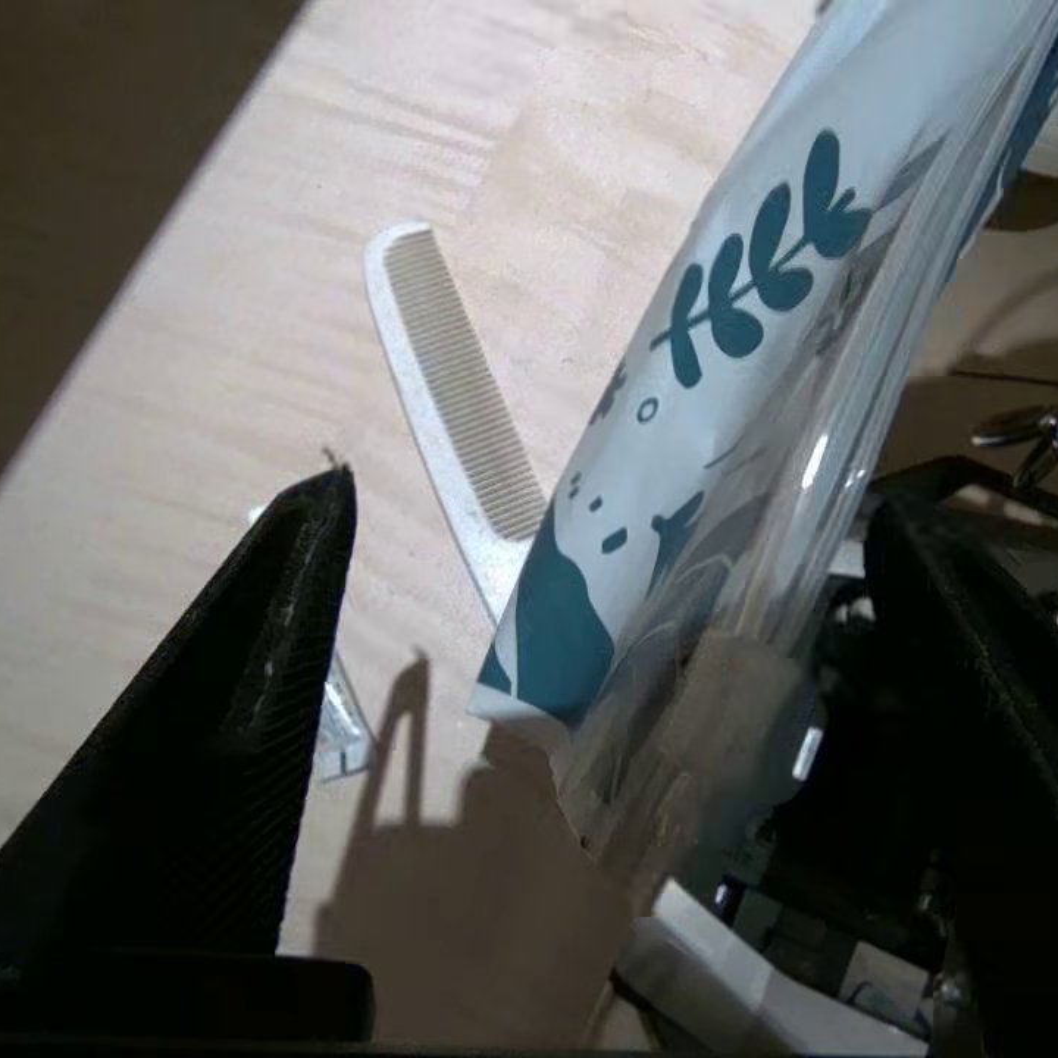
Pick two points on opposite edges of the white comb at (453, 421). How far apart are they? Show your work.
Real size ≈ 2.7 cm
Edge pixels: (413, 438), (503, 401)
Size in the image = √((503 - 413)² + (438 - 401)²) = 97 px
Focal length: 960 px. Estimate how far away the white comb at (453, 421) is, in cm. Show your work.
Depth = focal length · real size / size in the image = 960 · 2.7 / 97 = 26.7 cm
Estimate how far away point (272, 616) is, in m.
0.101
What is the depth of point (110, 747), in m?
0.083
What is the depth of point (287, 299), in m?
0.276
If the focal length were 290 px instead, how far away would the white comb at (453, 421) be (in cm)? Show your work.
Depth = focal length · real size / size in the image = 290 · 2.7 / 97 = 8.1 cm
